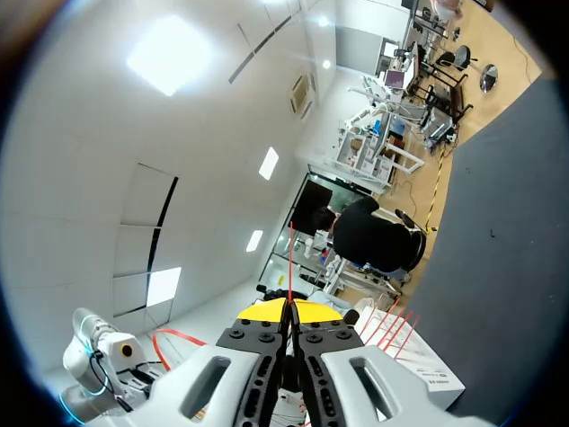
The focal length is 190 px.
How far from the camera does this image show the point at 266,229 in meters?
5.439

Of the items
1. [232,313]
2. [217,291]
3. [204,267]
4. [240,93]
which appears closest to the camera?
[240,93]

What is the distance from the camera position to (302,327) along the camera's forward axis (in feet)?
0.229

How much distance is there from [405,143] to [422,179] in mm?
2023

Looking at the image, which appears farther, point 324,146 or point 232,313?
point 324,146

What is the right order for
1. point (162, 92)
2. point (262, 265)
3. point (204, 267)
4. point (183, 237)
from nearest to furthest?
point (162, 92) → point (183, 237) → point (204, 267) → point (262, 265)

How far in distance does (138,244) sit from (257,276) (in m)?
5.010

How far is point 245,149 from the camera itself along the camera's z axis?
2822mm

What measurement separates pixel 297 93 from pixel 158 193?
3253 mm

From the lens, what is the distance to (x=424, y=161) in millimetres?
2192

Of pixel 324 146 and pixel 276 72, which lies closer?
pixel 276 72

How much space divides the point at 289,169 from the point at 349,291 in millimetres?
3392

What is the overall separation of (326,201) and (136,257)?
232.1cm

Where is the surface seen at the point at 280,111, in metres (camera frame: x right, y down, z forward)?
(-0.079, -1.909, 3.169)

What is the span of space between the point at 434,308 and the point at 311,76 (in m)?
4.605

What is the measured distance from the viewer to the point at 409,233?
1.238 m

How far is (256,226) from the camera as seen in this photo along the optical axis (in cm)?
467.5

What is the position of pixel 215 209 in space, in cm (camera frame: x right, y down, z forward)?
(-106.5, -7.3, 278.6)

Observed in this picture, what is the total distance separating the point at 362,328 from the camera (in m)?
0.306

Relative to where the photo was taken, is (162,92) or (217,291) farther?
(217,291)

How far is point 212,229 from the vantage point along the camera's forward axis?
2.941m

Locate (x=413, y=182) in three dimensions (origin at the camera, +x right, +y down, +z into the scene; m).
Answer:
(2.025, -0.495, 2.449)

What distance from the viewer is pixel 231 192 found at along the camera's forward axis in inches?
118.50
